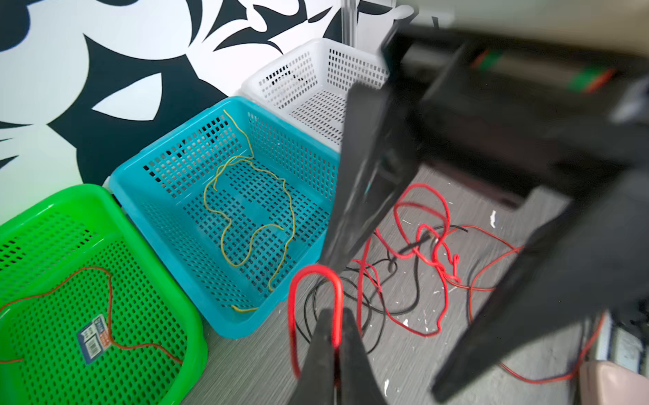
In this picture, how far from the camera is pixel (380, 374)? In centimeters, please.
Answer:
Pixel (380, 374) sits about 30.7 cm away.
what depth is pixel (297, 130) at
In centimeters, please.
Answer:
About 39.9 cm.
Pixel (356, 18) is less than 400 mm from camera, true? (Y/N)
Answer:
N.
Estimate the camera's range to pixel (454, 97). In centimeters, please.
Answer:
Looks like 7.4 cm.
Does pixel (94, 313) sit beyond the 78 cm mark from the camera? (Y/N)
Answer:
N.
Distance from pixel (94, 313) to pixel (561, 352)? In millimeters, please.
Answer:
That's roughly 666 mm.
